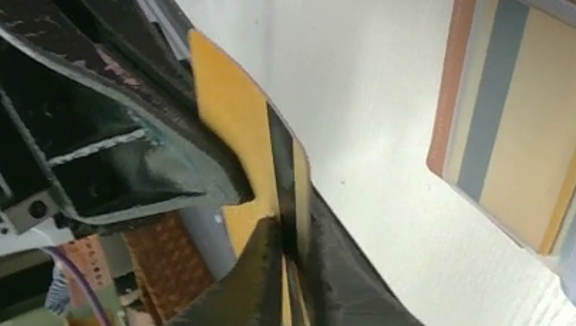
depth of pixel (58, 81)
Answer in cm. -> 20.0
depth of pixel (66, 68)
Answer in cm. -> 17.2
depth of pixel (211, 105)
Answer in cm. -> 15.7
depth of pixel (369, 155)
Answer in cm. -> 33.3
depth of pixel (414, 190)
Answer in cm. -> 30.5
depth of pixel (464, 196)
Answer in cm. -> 25.6
